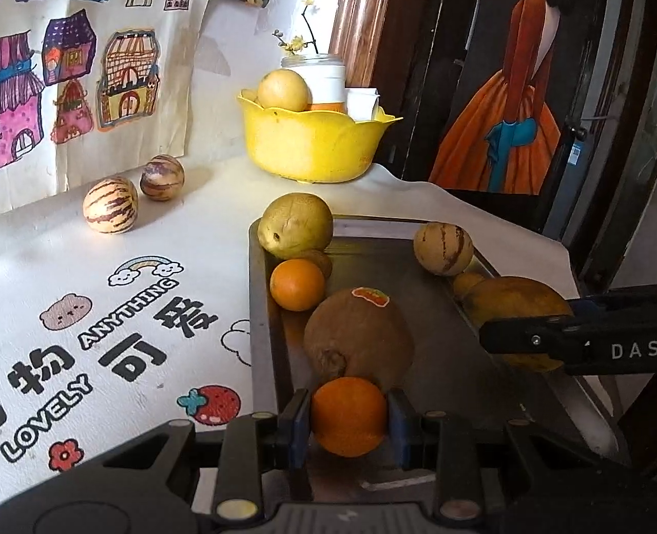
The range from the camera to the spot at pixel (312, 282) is 23.8 cm.
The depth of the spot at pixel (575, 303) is 20.1 cm.
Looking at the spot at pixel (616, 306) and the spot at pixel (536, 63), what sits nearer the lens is the spot at pixel (616, 306).
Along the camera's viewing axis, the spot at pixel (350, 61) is 52.5 cm out.
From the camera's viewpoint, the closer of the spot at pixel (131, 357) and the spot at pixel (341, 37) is the spot at pixel (131, 357).
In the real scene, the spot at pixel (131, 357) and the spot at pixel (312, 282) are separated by 11.9 cm, point to point.
